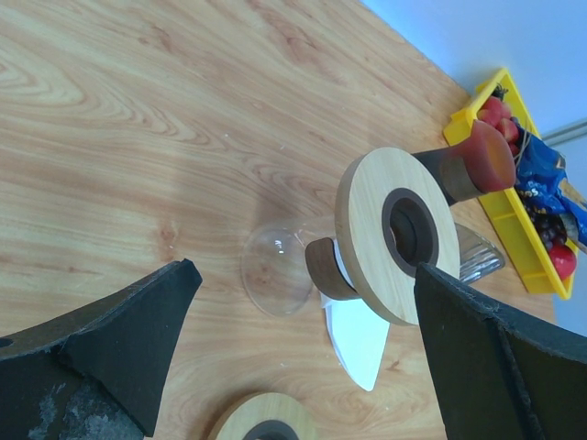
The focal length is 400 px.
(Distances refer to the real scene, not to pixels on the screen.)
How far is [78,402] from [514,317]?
9.5 cm

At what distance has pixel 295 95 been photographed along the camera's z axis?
1.441 feet

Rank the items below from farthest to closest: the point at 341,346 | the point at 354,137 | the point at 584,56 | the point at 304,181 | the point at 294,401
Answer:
the point at 584,56, the point at 354,137, the point at 304,181, the point at 341,346, the point at 294,401

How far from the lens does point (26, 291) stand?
0.243 meters

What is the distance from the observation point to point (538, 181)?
605 mm

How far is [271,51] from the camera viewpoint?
1.417 feet

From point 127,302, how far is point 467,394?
0.294 ft

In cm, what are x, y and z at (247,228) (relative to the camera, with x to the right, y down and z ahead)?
(-4.1, 0.8, 35.5)

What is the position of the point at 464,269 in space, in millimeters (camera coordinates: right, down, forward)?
(203, 58, 463)

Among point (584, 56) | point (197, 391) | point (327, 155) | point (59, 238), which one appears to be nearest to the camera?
point (59, 238)

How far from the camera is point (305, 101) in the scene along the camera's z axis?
1.467 feet

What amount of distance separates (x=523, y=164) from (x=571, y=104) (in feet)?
1.156

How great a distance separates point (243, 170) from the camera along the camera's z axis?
36.9 centimetres

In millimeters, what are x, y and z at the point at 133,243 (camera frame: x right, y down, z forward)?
(-116, 17, 290)

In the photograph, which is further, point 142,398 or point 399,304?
point 399,304

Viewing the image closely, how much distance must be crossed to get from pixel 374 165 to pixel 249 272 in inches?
6.00

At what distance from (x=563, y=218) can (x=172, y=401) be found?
647 mm

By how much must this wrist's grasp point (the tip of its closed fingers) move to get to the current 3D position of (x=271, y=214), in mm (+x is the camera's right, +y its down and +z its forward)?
(-23, -24, 227)

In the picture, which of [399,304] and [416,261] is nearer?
[399,304]

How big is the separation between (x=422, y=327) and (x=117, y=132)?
0.871ft

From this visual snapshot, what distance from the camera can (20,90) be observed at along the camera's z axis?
0.880 ft

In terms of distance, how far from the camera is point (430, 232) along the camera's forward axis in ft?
0.901

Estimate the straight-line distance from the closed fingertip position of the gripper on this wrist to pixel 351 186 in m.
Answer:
0.097

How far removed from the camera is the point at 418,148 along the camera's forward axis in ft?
1.901

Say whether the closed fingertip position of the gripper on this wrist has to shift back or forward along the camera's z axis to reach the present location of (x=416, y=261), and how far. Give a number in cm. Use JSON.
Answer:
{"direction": "forward", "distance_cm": 11.4}

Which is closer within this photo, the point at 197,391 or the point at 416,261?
the point at 416,261

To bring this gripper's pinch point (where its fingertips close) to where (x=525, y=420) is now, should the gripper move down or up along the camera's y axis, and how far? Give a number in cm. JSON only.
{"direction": "down", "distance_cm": 2.0}
